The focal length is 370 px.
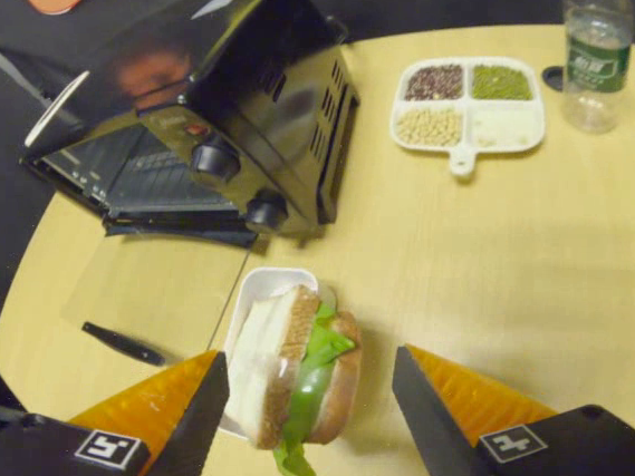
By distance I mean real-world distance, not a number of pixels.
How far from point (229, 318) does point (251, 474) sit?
0.579 ft

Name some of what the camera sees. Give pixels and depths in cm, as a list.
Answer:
- sandwich [297,380]: 17.2 cm

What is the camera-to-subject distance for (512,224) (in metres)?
0.273

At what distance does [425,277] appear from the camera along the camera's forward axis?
0.284m

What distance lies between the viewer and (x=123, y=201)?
454 millimetres

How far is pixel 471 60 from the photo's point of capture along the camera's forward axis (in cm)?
36.5

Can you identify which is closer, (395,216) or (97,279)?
(395,216)

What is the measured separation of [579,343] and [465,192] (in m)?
0.181

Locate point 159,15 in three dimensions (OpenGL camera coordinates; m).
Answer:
(-0.303, 0.488, -0.521)

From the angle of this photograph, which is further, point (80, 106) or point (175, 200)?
point (175, 200)

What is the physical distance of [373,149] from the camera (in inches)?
14.75

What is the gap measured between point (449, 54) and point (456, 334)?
409mm

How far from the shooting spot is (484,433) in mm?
78

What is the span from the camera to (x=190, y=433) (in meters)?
0.090

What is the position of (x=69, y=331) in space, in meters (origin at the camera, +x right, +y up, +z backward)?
(-0.396, -0.182, -0.466)

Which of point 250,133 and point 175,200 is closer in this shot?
point 250,133

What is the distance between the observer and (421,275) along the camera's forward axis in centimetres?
28.6

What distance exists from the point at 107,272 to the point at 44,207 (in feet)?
2.728
